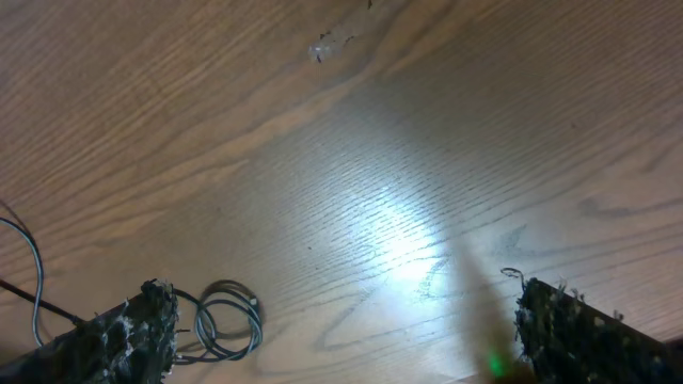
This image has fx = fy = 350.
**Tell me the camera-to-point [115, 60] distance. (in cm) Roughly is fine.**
Approx. 29 cm.

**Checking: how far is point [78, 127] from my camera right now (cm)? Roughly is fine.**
Approx. 32 cm.

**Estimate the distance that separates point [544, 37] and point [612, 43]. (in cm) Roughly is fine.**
Approx. 5 cm.

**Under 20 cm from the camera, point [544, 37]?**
No.

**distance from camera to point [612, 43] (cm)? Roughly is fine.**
Approx. 25 cm.

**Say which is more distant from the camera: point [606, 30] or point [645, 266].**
Point [645, 266].

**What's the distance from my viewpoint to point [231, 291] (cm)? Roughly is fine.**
Approx. 38 cm.

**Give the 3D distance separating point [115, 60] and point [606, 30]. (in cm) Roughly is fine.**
Approx. 38 cm.

